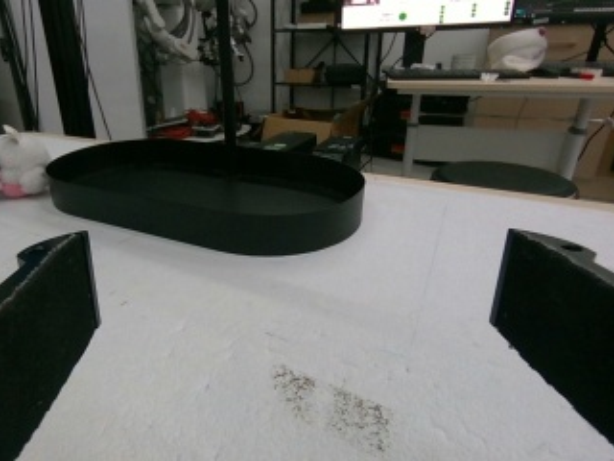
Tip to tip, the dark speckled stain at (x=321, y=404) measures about 0.048m.
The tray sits 0.372m from the camera.
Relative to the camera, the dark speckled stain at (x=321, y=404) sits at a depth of 0.167m.
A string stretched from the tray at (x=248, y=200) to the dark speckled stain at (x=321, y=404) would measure 0.229m.
